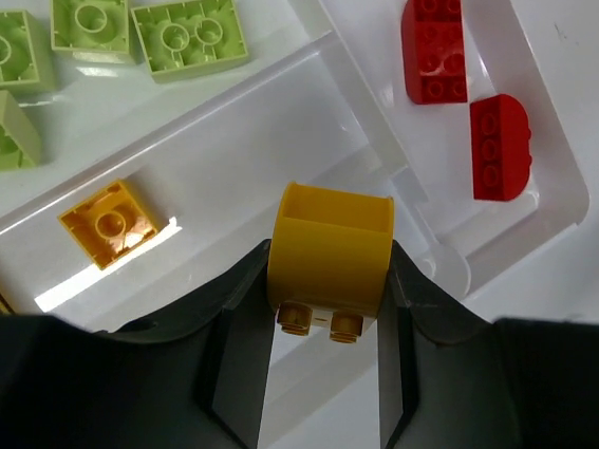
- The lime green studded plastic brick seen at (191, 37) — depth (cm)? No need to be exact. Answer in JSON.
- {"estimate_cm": 20}
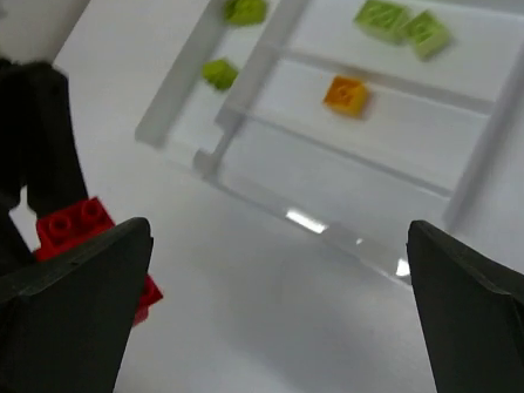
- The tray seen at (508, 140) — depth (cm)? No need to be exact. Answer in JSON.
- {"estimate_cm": 38}
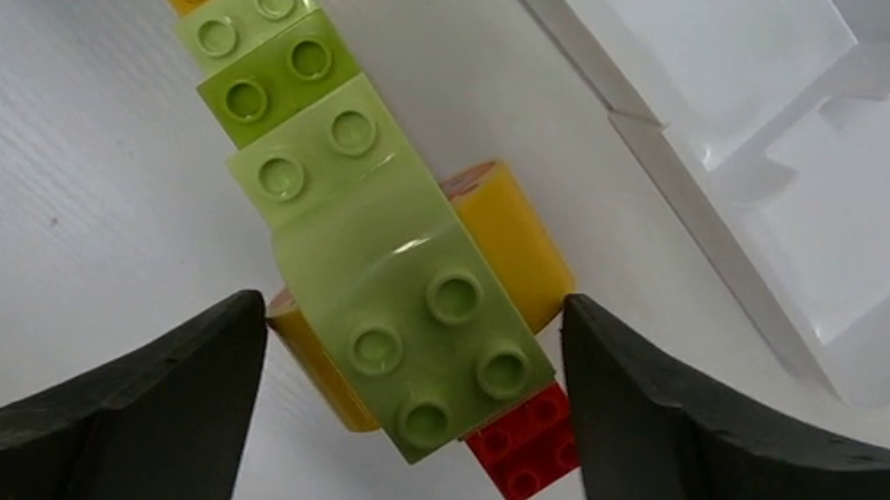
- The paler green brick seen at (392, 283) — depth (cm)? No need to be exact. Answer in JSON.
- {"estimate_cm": 12}
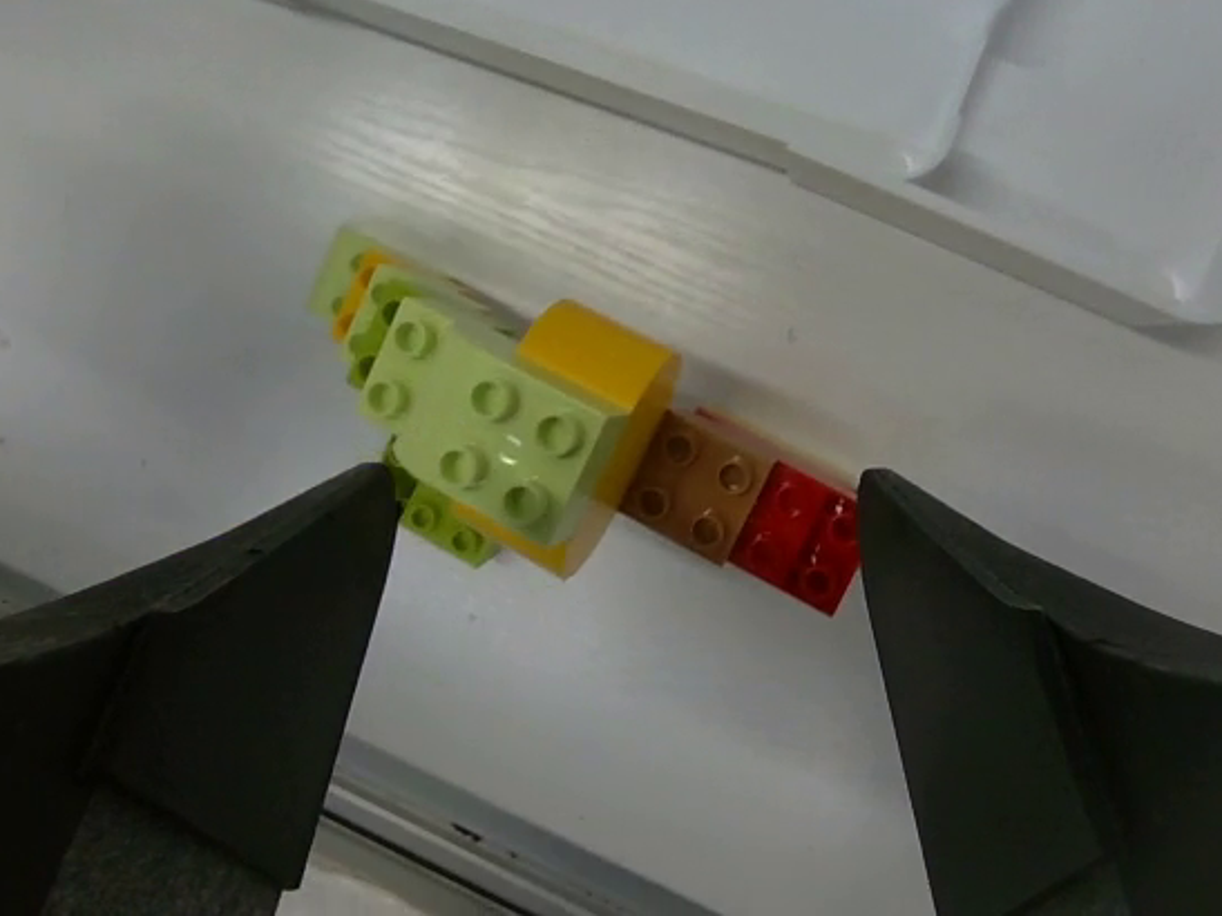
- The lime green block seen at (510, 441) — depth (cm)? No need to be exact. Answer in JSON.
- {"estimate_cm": 18}
